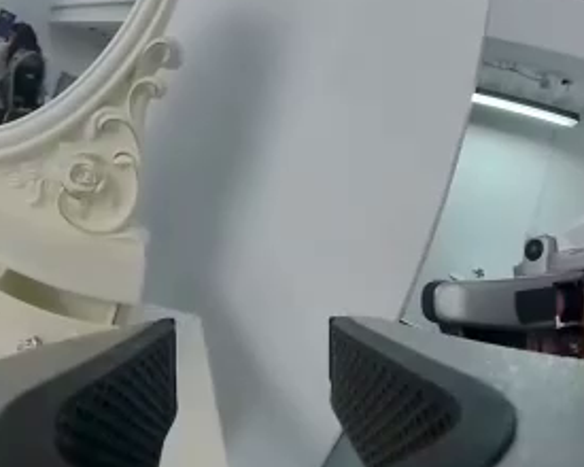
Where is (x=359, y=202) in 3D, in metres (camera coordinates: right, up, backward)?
(0.125, 0.055, -0.588)

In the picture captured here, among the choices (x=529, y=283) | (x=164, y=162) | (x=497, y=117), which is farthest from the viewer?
(x=497, y=117)

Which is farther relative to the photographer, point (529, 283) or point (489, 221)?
point (489, 221)

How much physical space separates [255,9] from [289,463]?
1.053m

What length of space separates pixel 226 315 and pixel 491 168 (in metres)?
3.115

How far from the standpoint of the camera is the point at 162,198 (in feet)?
2.555

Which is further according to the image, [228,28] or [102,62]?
[228,28]

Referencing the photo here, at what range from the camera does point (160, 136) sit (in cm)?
79.0

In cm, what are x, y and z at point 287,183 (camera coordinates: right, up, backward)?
(-0.8, 10.0, -64.3)

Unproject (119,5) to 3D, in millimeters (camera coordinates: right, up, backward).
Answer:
(-2402, 3173, -3371)

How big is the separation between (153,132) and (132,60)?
464 millimetres

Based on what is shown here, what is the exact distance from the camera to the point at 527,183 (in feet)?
9.079

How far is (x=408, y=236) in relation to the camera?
0.556 m

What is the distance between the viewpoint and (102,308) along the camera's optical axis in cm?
34.1

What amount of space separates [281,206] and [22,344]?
19.42 inches

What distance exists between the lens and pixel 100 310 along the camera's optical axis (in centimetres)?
33.8

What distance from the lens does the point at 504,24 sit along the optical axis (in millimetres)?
1752

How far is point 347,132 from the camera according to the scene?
0.596m

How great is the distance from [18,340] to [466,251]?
10.905ft

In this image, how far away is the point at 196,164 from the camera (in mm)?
736

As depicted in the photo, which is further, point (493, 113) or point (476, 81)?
point (493, 113)

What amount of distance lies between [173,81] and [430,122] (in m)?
0.668

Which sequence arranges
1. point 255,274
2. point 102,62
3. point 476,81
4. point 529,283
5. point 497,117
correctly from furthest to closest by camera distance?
1. point 497,117
2. point 255,274
3. point 476,81
4. point 102,62
5. point 529,283
